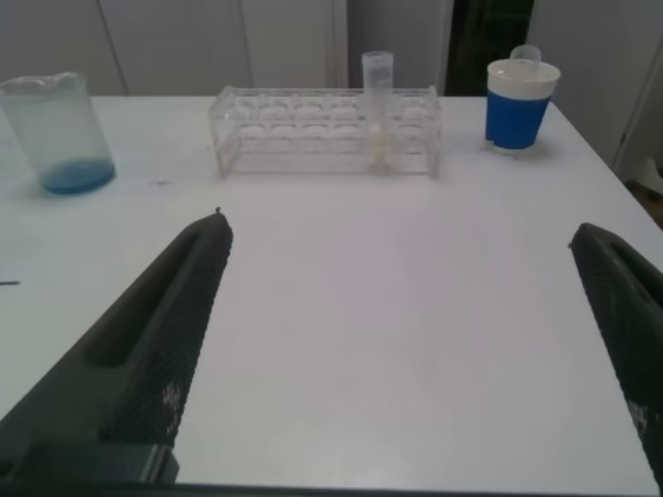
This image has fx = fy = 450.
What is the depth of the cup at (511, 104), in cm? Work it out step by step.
Actual size: about 11.8 cm
Endpoints: (494, 149), (533, 47)
Size in the image = sqrt((533 - 494)^2 + (149 - 47)^2) = 109 px
Distance = focal length * actual size / size in the image = 450 * 11.8 / 109 = 48.7 cm
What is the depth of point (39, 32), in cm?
125.1
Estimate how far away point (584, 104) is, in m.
1.53
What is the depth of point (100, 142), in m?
0.47
